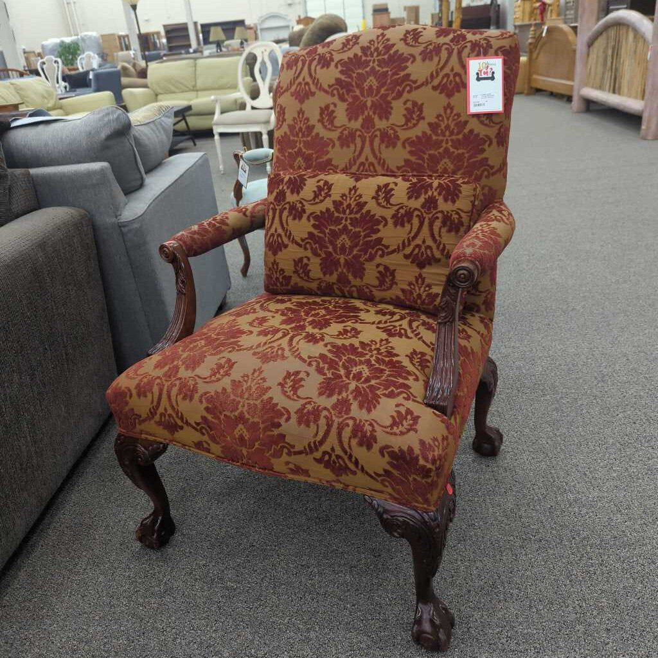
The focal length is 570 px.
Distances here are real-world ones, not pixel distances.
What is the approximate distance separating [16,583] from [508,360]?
1420 mm

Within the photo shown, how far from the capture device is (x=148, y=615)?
1091 millimetres

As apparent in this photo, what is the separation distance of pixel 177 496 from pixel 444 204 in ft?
3.00

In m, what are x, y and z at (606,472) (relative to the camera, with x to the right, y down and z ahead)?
(0.64, 0.33, 1.33)

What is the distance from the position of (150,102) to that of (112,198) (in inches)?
233

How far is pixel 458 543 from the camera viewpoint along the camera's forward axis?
1.19 m

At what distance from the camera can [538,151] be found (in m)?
4.36

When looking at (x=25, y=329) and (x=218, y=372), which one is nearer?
(x=218, y=372)

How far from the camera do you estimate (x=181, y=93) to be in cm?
684

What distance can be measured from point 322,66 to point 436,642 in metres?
1.18

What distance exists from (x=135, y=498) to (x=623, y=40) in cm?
491

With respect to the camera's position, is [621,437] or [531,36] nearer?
[621,437]

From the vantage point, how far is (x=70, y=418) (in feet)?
4.64

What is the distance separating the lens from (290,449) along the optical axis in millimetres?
946

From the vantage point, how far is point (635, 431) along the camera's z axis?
1.44 m

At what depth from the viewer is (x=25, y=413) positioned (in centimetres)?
123

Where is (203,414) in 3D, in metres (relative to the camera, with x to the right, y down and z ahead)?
(-0.22, 0.15, 1.00)

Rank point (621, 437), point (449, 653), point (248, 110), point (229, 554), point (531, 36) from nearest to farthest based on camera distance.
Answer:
point (449, 653)
point (229, 554)
point (621, 437)
point (248, 110)
point (531, 36)

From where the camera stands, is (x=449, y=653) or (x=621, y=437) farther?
(x=621, y=437)

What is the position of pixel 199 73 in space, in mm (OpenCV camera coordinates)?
(-1536, -3030, 6797)

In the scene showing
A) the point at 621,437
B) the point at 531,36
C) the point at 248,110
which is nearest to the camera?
the point at 621,437

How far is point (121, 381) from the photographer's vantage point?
1085mm

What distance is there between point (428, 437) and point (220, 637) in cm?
55
